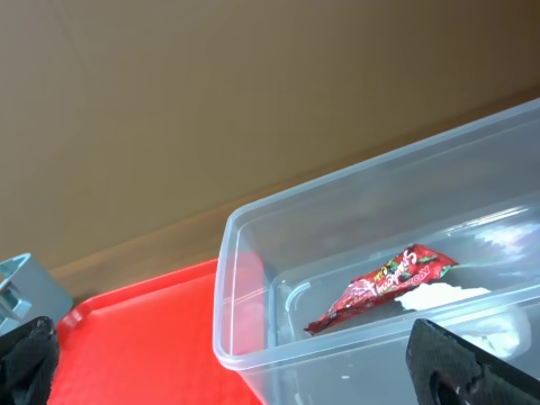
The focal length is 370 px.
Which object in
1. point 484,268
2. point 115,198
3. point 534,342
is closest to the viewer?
point 534,342

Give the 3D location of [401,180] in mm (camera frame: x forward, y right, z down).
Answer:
(349, 119, -20)

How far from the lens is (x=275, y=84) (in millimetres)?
559

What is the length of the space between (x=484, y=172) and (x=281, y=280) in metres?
0.215

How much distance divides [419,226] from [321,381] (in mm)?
195

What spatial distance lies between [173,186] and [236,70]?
219mm

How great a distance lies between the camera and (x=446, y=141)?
33.3 cm

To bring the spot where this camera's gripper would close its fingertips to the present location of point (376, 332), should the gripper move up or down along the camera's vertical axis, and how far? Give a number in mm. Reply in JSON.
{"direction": "down", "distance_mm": 41}

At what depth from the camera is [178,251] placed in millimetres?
552

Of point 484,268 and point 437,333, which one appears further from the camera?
point 484,268

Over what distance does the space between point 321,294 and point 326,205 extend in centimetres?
8.8

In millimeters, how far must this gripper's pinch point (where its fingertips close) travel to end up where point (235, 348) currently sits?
153

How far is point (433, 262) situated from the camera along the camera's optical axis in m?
0.328

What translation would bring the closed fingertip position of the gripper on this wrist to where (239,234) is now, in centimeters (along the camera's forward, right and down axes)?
(23.9, -1.9, -0.5)

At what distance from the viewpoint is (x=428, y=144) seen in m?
0.335

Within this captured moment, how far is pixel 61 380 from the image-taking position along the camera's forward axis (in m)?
0.386

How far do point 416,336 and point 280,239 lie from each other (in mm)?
275

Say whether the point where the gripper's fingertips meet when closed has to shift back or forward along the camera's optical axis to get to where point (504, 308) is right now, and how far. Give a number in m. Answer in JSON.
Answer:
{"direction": "forward", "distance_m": 0.118}

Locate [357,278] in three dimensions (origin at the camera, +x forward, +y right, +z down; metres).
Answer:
(0.340, 0.078, 0.069)

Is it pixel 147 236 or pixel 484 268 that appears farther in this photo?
pixel 147 236

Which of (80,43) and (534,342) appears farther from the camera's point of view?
(80,43)

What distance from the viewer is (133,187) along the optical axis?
2.019ft

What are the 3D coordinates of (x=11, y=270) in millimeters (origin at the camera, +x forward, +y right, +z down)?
(509, -388, 103)

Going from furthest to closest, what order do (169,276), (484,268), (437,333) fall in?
(169,276)
(484,268)
(437,333)

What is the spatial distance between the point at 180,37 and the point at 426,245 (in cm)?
42.7

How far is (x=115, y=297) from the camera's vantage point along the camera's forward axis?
0.481 metres

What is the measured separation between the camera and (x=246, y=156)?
1.984 feet
